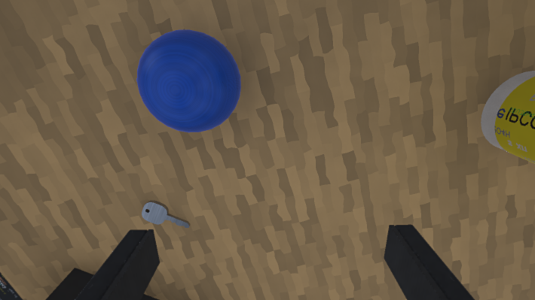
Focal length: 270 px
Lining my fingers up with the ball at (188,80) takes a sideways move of 45 millimetres left.
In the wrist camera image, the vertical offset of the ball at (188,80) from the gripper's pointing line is 64 millimetres up.
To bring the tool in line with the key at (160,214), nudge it left.
